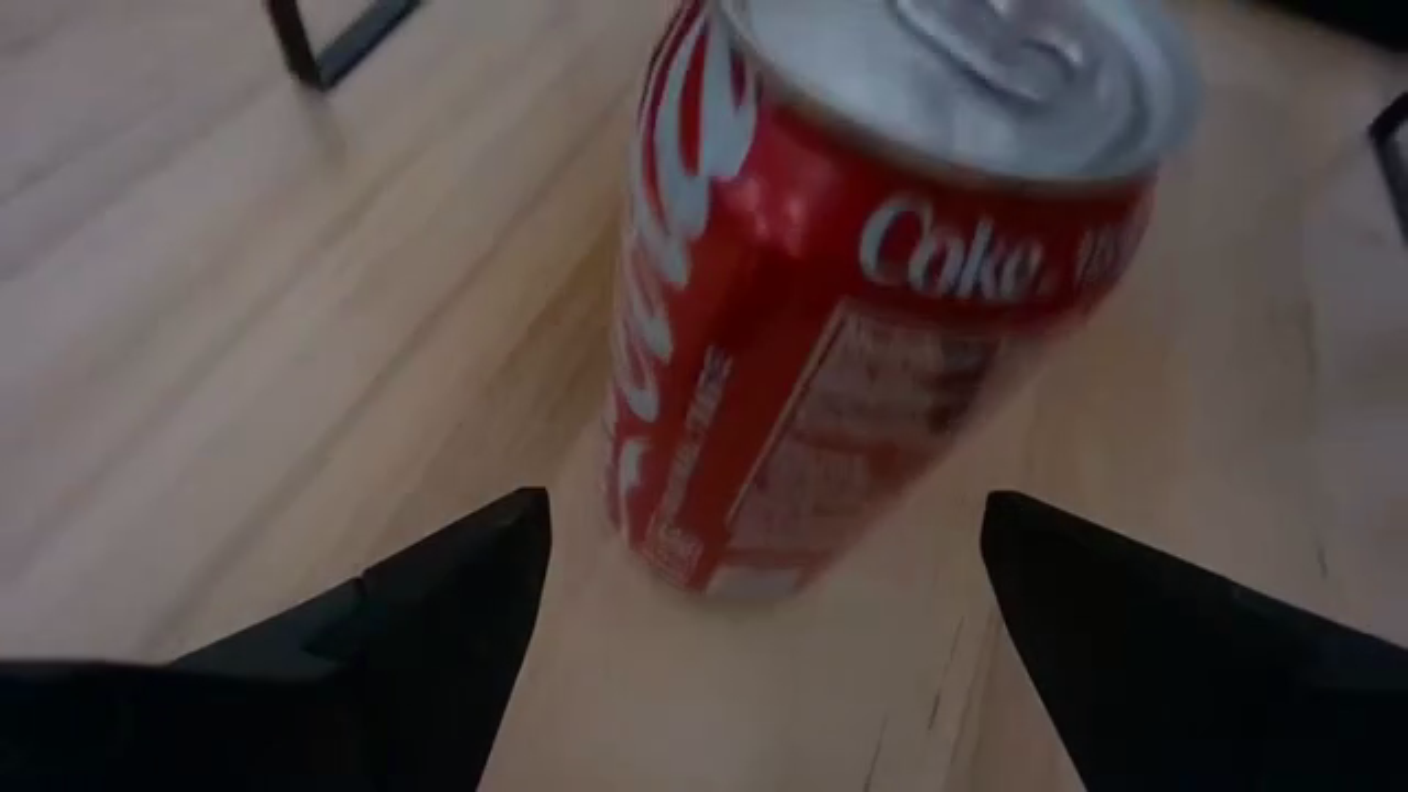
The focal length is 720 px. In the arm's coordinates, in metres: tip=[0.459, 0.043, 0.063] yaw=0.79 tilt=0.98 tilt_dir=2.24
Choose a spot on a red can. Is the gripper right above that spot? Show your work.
Red can: pixel (896, 152)
Spot straight below the gripper: (774, 527)
Gap right in the image ≈ -0.003 m
Gap up in the image ≈ 0.010 m
Image right, in the arm's axes = (cos(yaw), sin(yaw)) = (cos(0.79), sin(0.79)) = (0.704, 0.710)
Image up, in the arm's axes = (-sin(yaw), cos(yaw)) = (-0.710, 0.704)
Move = gap right × image right + gap up × image up = -0.003 × (0.704, 0.710) + 0.010 × (-0.710, 0.704) = (-0.009, 0.005) m
Goal = tip + move = (0.459, 0.043) + (-0.009, 0.005) = (0.450, 0.048) m
Distance to move = √((-0.009)² + 0.005²) = 0.010 m
Lined up (within 0.02 m)? 0.010 < 0.02, so yes
